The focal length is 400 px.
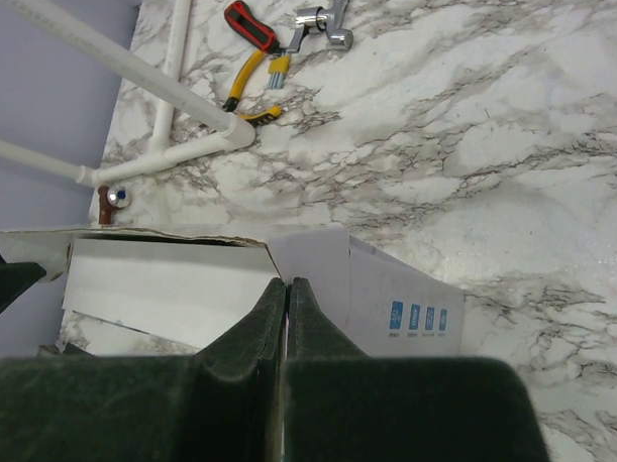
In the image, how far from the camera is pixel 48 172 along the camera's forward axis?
0.755 m

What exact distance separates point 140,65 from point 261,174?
18.6 centimetres

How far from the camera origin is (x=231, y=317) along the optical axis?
20.7 centimetres

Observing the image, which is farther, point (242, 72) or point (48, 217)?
point (48, 217)

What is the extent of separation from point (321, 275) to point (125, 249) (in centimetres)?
17.1

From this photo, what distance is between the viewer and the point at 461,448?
2.9 cm

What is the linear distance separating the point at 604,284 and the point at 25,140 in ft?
2.884

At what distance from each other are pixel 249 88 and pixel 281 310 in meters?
0.516

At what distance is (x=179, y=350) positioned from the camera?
1.755 feet

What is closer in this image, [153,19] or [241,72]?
[241,72]

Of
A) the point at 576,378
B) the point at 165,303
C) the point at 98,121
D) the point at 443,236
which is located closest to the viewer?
the point at 165,303

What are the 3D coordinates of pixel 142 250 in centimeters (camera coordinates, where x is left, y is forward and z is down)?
(10.9, 26.1, 1.3)

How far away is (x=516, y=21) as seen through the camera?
14.47 inches

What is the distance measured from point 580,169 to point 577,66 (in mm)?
92

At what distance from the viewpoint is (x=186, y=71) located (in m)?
0.670

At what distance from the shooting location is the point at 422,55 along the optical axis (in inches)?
16.40

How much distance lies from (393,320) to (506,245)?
0.172 m

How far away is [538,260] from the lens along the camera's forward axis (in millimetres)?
317

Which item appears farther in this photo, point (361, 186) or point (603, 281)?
point (361, 186)

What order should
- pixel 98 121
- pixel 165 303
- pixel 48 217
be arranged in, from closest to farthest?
pixel 165 303 → pixel 48 217 → pixel 98 121

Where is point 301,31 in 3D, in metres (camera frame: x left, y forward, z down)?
(0.009, 0.493, -0.249)

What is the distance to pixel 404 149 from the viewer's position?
406 mm

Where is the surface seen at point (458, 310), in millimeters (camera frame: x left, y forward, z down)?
(-124, 324, 65)
